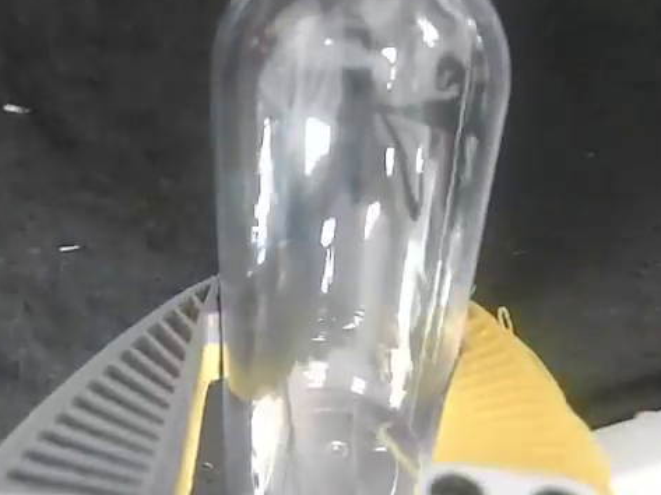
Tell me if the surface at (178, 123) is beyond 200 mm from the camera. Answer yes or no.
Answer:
No.
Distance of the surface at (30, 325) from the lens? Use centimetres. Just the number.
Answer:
14.0
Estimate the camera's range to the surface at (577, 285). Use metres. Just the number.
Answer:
0.138
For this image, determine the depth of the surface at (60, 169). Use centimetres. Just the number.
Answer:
12.4
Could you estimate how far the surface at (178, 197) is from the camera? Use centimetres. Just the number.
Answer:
12.7
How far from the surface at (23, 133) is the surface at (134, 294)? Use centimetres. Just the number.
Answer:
4.0
